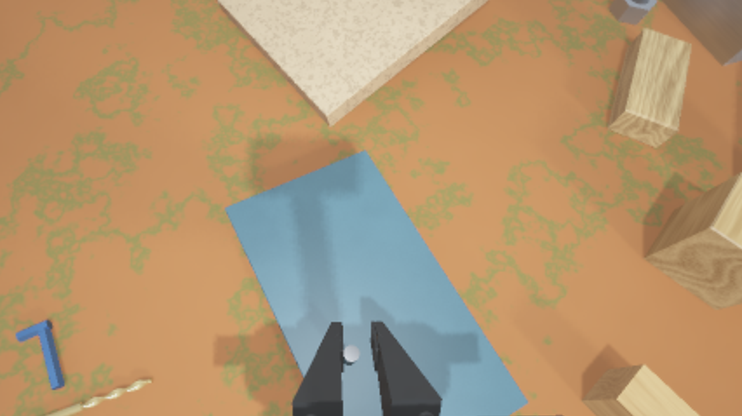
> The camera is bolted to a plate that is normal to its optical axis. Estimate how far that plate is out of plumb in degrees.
About 61°
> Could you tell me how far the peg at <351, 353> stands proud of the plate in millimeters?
About 16 millimeters
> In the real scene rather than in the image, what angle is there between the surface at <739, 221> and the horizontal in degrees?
About 0°
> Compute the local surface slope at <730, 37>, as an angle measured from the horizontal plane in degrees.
About 90°
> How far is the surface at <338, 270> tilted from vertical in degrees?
About 90°
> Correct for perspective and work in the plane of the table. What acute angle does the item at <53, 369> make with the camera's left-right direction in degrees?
About 61°
